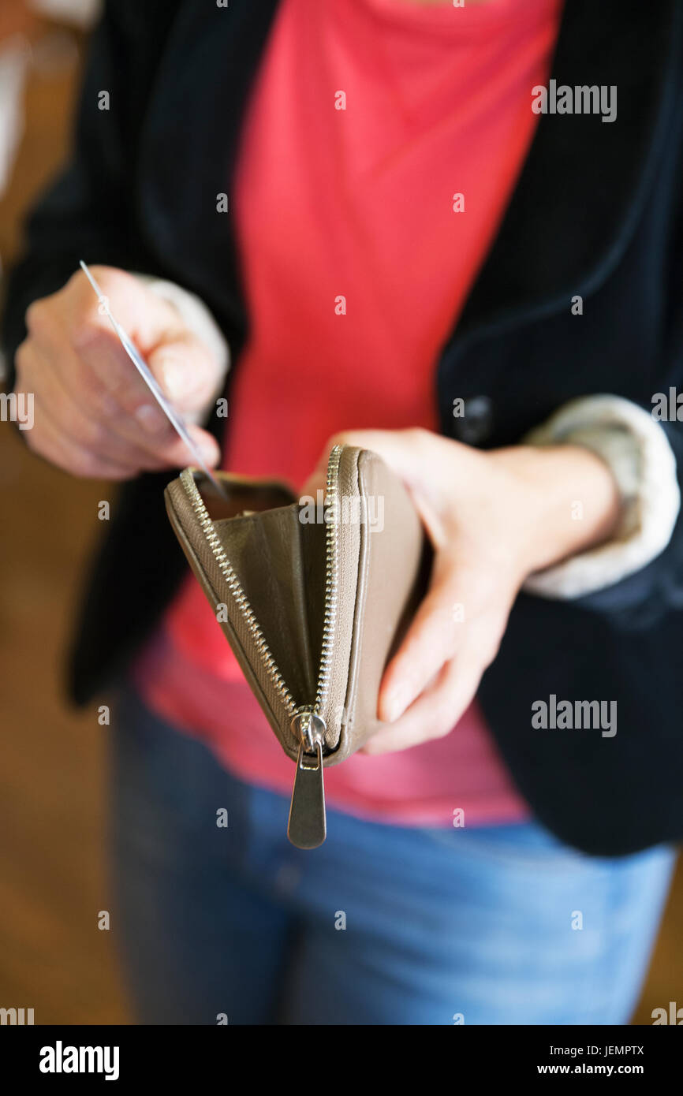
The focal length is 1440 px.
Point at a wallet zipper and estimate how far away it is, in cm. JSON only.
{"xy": [298, 714], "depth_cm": 48.5}
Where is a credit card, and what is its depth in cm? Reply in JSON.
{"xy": [152, 384], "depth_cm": 50.1}
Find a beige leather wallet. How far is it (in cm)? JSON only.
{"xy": [307, 603], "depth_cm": 49.9}
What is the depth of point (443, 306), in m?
0.623
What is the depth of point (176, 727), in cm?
73.7
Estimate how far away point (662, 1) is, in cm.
57.0
